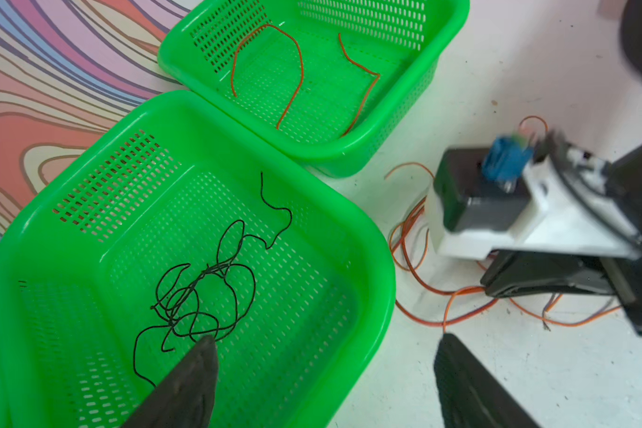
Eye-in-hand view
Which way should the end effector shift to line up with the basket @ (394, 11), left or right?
right

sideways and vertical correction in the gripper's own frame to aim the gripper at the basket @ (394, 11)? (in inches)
right by 3.7 / up by 3.3

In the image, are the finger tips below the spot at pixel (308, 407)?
no

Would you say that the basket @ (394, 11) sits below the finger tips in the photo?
no

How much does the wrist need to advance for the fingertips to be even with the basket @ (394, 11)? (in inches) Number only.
15.6

